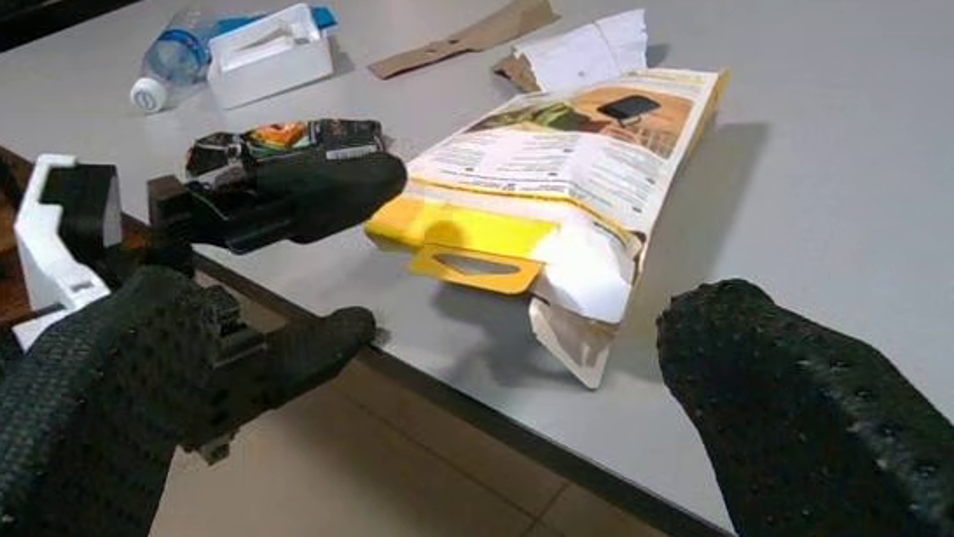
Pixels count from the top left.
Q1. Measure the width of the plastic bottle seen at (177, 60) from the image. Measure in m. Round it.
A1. 0.06 m.

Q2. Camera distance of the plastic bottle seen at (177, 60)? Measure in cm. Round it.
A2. 65 cm.

